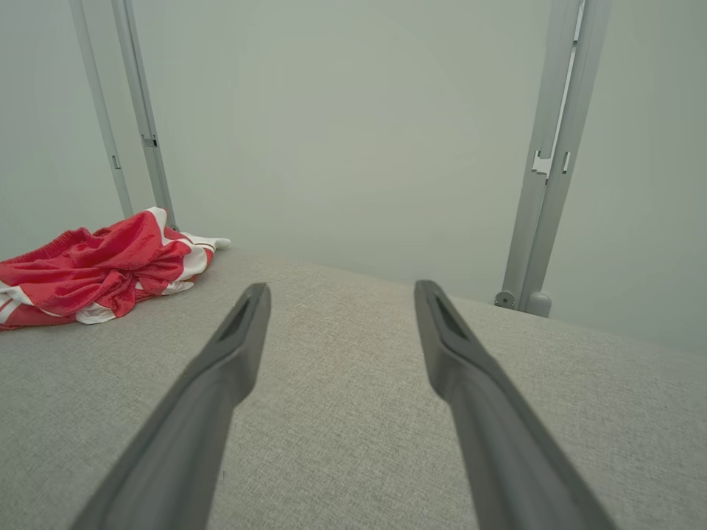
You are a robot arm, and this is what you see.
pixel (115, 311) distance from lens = 40.3 cm.
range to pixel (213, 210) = 102.0 cm.
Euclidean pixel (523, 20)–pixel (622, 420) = 57.5 cm.
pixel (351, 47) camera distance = 69.0 cm.
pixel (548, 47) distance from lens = 56.6 cm.
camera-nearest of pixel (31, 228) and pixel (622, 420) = Pixel (622, 420).
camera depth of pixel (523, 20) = 56.6 cm.
